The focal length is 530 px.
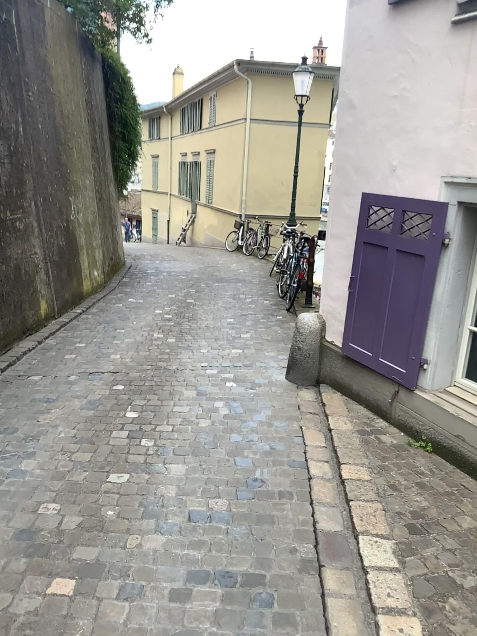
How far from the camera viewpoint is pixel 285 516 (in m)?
2.48

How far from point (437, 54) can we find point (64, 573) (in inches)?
125

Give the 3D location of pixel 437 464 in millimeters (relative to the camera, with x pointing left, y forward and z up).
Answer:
(-1135, 3014, -873)

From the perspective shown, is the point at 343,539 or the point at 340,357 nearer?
the point at 343,539

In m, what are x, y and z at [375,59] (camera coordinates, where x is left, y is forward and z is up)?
(-0.88, 3.39, 1.61)

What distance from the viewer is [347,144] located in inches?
145

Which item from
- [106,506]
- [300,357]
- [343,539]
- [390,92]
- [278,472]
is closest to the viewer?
[343,539]

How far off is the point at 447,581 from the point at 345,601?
433mm

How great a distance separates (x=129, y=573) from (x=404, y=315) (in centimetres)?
216

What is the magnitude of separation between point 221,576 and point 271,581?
196 millimetres

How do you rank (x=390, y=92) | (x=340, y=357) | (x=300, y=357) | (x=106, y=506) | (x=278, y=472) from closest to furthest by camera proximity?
(x=106, y=506)
(x=278, y=472)
(x=390, y=92)
(x=340, y=357)
(x=300, y=357)

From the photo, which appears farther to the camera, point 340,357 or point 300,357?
point 300,357

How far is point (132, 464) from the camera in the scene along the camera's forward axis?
2.89 m

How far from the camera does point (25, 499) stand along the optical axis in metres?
2.53

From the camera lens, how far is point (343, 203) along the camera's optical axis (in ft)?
12.5

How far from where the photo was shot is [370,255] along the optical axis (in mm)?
3525

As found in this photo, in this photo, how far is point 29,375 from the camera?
4273 millimetres

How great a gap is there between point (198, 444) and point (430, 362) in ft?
4.89

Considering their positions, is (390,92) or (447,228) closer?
(447,228)

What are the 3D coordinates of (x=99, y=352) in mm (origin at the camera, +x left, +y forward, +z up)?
(1273, 4887, -385)

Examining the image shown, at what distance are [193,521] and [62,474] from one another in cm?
80

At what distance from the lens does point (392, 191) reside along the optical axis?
3.36 meters

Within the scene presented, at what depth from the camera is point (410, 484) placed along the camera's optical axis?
109 inches
